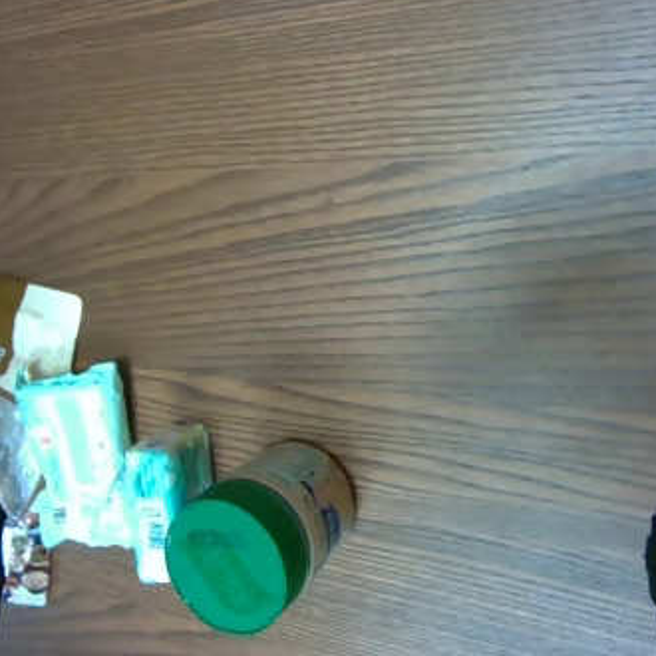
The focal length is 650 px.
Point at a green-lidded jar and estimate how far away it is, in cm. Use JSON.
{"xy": [259, 529], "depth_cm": 28.4}
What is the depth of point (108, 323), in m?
0.408
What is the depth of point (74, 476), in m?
0.402
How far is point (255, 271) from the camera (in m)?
0.363
